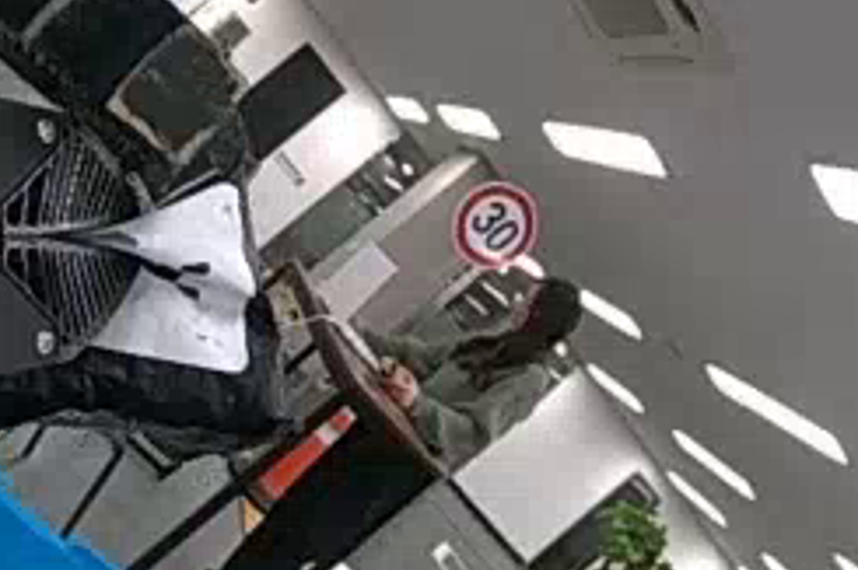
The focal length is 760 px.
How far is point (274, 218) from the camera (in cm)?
715.2
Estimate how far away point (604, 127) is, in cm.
422.0
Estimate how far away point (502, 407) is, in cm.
231.8
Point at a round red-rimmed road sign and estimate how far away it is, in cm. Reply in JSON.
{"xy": [495, 222], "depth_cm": 407.3}
